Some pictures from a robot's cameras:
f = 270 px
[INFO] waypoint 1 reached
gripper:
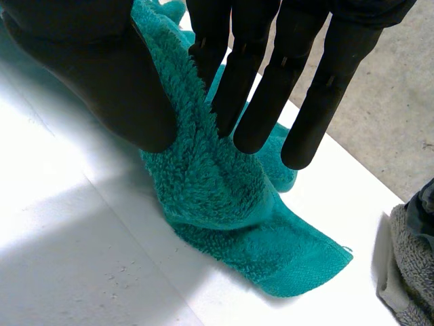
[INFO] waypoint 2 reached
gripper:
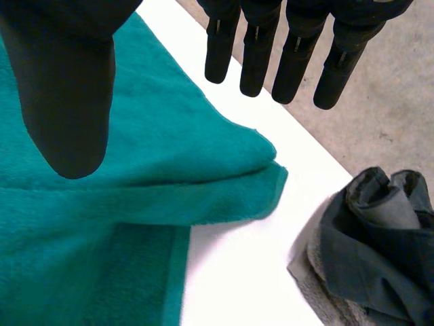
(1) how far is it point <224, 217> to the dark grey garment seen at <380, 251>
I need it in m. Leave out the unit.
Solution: 0.149
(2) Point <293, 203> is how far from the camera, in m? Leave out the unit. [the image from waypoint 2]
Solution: 0.388
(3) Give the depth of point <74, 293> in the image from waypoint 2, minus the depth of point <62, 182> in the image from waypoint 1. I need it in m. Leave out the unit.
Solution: 0.032
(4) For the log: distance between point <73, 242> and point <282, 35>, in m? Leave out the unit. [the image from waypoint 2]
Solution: 0.585
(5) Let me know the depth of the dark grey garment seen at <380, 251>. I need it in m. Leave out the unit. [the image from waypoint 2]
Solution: 0.241
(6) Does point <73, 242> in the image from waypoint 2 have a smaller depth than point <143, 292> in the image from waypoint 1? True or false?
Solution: false
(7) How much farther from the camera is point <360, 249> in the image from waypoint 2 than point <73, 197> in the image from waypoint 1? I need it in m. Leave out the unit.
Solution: 0.101
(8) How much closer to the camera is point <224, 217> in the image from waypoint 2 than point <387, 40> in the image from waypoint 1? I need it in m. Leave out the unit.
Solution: 0.214
